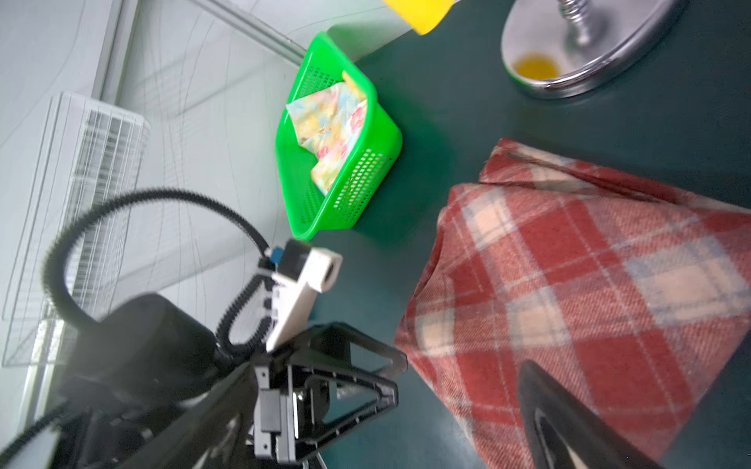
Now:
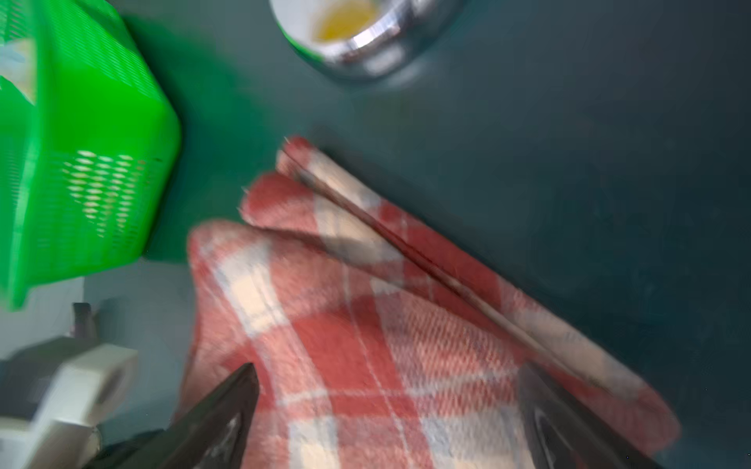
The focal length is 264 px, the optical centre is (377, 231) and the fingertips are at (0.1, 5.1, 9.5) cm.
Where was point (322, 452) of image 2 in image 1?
[541, 310]
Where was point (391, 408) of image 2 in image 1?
[599, 263]
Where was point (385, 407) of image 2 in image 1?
[594, 264]
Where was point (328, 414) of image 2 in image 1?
[545, 285]
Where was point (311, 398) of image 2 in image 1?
[529, 279]
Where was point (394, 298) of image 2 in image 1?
[596, 199]
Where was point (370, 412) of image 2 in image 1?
[580, 272]
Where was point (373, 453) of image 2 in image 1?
[585, 297]
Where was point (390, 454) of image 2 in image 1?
[600, 293]
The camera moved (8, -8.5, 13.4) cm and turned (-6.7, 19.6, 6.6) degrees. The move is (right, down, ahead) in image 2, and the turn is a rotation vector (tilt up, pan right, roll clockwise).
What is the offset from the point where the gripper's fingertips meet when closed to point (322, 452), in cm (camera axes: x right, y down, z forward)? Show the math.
Same point in image 1: (541, 310)
Lens distortion: small
With the camera's turn undone = (541, 310) rotated by (6.7, -19.6, -6.6) degrees = (437, 258)
Disparity in y = 258 − 452 = -194 px
Pixels from centre = 258 − 231 = 27 px
Depth = (focal length × move down − pixels from centre × move ahead) ÷ disparity = (264 × (-8.5) − 27 × 13.4) ÷ (-194) = (-2244 − 361.8) ÷ (-194) = -2605.8 ÷ (-194) = 13.4 cm
Right of the camera ≈ -2.8 cm
Down from the camera ≈ 10.5 cm
From the fingertips = (right, down, depth) − fingertips = (-2.8, 10.5, 13.4) − (0.1, 5.1, 9.5) = (-2.9, 5.4, 3.9) cm
Is that point where the fingertips would close? no
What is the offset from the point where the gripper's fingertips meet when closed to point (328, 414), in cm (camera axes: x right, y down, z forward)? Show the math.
Same point in image 1: (545, 285)
Lens distortion: small
With the camera's turn undone = (545, 285) rotated by (6.7, -19.6, -6.6) degrees = (439, 236)
Disparity in y = 236 − 414 = -178 px
Pixels from centre = 236 − 231 = 5 px
Depth = (focal length × move down − pixels from centre × move ahead) ÷ disparity = (264 × (-8.5) − 5 × 13.4) ÷ (-178) = (-2244 − 67) ÷ (-178) = -2311 ÷ (-178) = 13.0 cm
Right of the camera ≈ -2.4 cm
Down from the camera ≈ 8.4 cm
From the fingertips = (right, down, depth) − fingertips = (-2.4, 8.4, 13.0) − (0.1, 5.1, 9.5) = (-2.5, 3.3, 3.5) cm
Is that point where the fingertips would close? no
